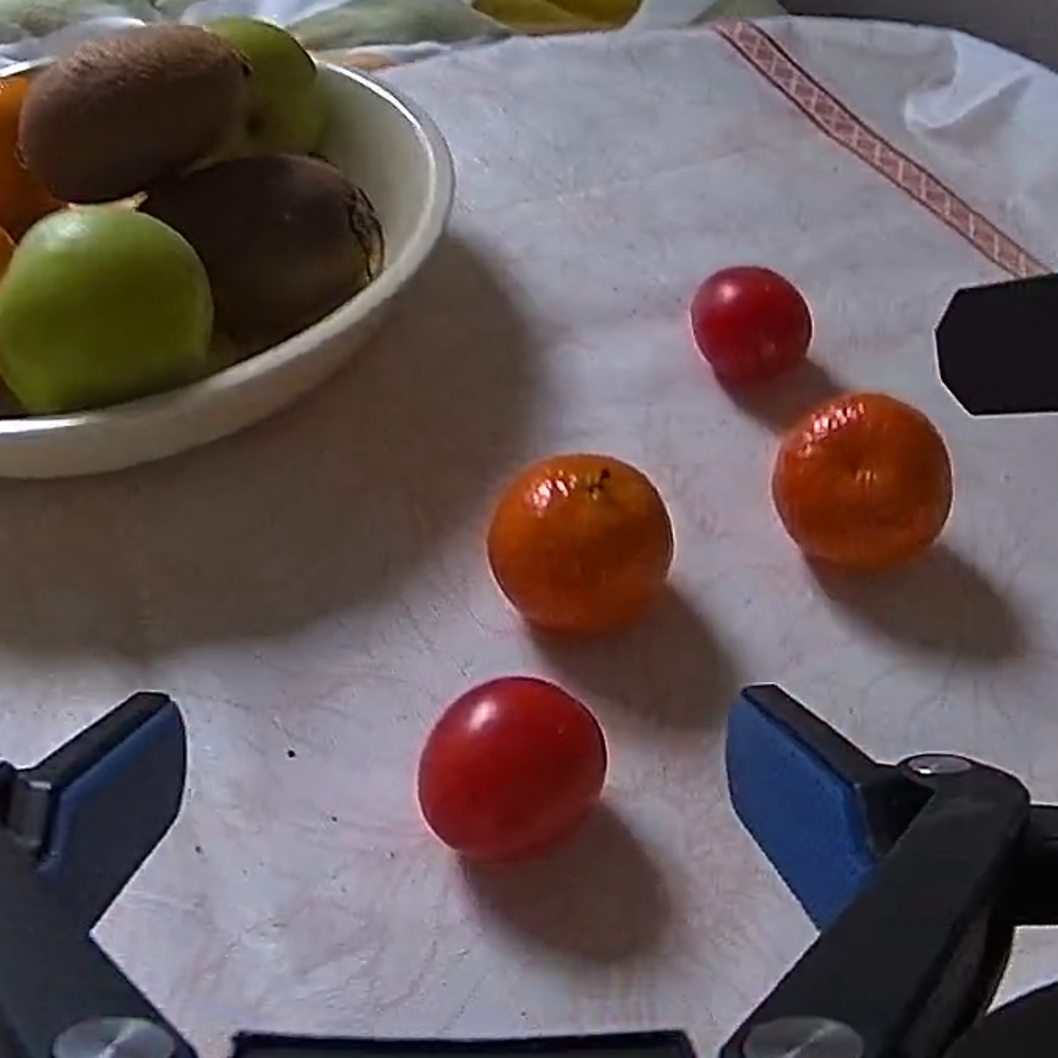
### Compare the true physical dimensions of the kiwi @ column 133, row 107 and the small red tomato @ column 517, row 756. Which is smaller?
small red tomato

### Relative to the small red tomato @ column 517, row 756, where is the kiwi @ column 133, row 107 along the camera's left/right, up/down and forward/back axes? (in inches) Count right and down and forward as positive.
[-3.6, -5.4, 3.5]

